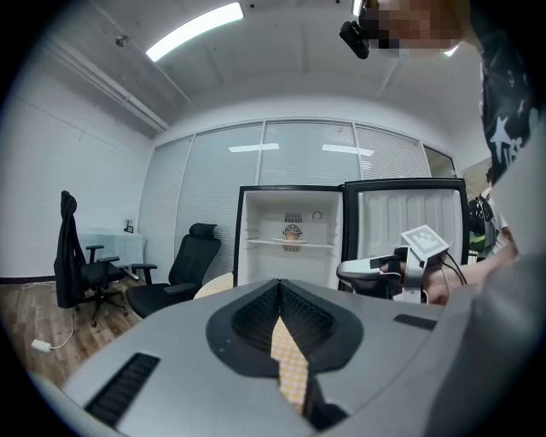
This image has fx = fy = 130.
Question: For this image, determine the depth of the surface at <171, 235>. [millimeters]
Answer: 1426 mm

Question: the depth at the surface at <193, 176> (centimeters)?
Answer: 147.1 cm

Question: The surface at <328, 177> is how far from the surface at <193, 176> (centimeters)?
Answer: 162.6 cm

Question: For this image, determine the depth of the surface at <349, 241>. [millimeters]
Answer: 360 mm

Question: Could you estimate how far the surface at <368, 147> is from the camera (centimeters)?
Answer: 118.3 cm

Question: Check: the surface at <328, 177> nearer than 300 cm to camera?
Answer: yes

